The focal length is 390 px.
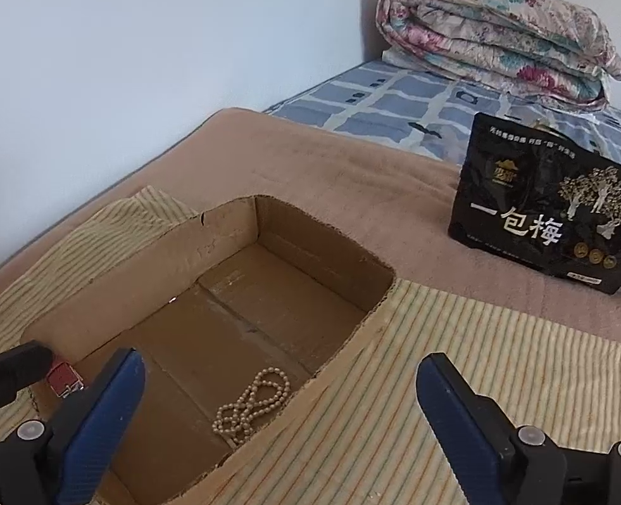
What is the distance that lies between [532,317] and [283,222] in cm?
25.9

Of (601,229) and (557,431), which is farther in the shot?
(601,229)

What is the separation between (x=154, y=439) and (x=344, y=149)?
472 millimetres

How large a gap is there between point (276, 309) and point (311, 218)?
0.275 feet

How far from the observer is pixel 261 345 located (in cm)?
30.7

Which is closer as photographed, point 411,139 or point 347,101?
point 411,139

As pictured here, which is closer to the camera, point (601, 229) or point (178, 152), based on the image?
point (601, 229)

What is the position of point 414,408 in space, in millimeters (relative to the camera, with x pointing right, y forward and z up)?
(81, 273, -118)

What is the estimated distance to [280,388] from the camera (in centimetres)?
27.7

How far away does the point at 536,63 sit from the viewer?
86.6 centimetres

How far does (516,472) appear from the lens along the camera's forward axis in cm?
6.7

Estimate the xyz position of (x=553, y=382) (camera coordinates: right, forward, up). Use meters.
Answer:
(0.216, 0.281, -0.113)

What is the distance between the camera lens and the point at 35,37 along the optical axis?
0.314 metres

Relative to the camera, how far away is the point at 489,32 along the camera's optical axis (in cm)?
87.9

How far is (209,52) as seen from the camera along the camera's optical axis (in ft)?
1.882

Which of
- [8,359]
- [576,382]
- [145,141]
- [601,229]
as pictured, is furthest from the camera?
[145,141]

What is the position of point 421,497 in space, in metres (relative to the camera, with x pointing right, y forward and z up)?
(0.078, 0.219, -0.165)

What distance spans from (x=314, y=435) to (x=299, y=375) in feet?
0.163

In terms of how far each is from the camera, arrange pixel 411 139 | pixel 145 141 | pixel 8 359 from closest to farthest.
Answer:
1. pixel 8 359
2. pixel 145 141
3. pixel 411 139

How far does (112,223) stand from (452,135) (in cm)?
58.4

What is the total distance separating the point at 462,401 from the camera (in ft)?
0.292

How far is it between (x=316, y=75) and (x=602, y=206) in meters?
0.755

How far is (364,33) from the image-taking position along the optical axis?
1043mm
